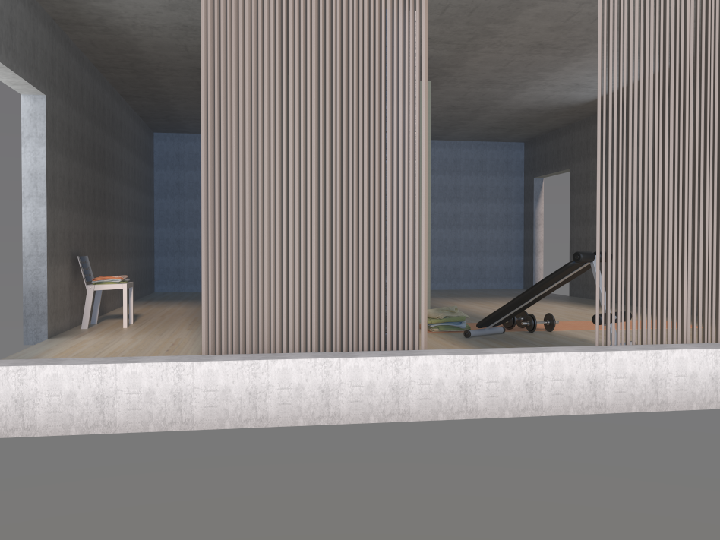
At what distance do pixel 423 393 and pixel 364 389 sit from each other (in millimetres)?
284

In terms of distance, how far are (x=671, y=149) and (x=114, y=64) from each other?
233 inches

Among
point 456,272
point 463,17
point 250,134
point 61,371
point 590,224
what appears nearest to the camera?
point 61,371

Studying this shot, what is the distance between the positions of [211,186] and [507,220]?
1006 centimetres

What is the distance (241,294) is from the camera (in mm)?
3268

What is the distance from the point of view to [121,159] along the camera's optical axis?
8.87m

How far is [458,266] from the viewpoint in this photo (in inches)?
494

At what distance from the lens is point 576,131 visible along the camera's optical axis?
10.6 meters

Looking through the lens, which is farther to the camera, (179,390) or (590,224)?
(590,224)

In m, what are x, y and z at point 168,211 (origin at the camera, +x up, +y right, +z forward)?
(1.02, -3.34, 11.72)

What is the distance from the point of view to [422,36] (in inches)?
133

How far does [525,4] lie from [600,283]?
7.73 ft

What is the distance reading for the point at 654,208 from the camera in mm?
3595

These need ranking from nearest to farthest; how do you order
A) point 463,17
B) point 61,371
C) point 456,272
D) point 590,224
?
point 61,371, point 463,17, point 590,224, point 456,272

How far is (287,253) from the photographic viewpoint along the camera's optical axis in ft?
10.9

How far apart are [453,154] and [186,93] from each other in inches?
217

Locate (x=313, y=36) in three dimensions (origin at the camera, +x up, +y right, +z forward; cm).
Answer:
(114, -23, 328)

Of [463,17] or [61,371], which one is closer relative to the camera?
[61,371]

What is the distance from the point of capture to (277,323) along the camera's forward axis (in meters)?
3.30

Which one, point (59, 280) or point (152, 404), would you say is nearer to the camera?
point (152, 404)

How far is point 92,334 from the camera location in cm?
603

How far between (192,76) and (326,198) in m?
5.18

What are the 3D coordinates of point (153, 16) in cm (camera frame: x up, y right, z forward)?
(218, -178, 578)
